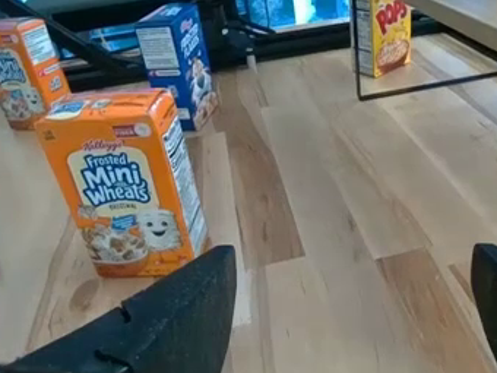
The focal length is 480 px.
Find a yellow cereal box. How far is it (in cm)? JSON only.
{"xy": [111, 142], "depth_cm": 27.9}
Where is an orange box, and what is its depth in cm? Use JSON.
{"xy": [10, 43], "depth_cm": 51.4}
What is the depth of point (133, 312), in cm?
7.3
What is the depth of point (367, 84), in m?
0.600
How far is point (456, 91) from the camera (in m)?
0.557
